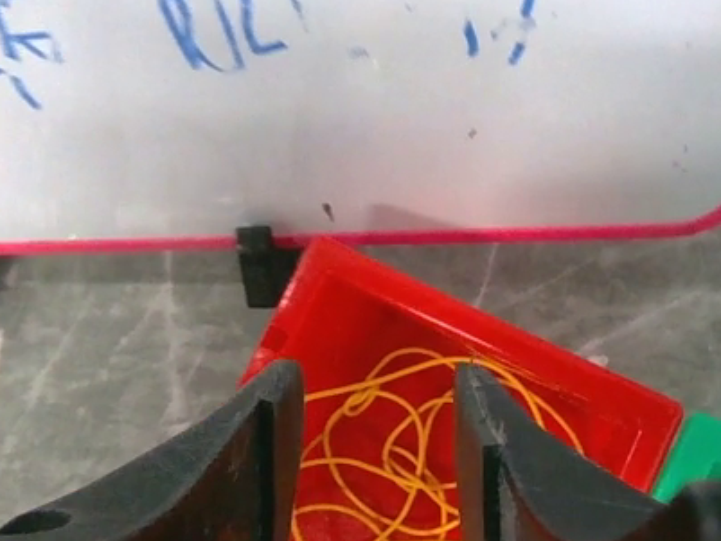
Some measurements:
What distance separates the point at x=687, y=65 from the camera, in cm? 21.7 cm
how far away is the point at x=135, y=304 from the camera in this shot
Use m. 0.344 m
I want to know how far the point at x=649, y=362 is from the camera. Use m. 0.286 m
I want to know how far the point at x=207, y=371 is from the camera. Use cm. 33.0 cm
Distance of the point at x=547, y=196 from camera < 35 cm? yes
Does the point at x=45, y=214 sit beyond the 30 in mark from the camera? no
